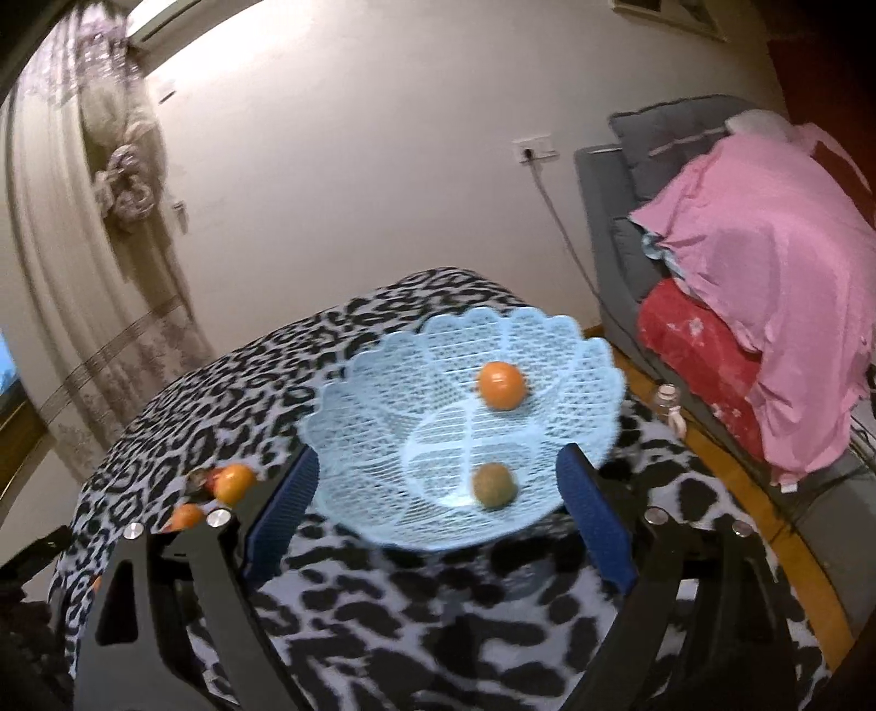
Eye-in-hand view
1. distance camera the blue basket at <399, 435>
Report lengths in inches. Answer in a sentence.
Seen from the camera, the blue basket at <399, 435> lies at a depth of 10.5 in.
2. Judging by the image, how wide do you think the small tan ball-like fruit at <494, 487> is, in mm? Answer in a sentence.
To fit around the small tan ball-like fruit at <494, 487>, the fingers should spread 25 mm.
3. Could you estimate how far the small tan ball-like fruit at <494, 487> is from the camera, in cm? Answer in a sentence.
The estimated depth of the small tan ball-like fruit at <494, 487> from the camera is 18.4 cm.
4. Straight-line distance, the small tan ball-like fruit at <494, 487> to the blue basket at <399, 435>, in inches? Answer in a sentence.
The distance from the small tan ball-like fruit at <494, 487> to the blue basket at <399, 435> is 4.2 in.
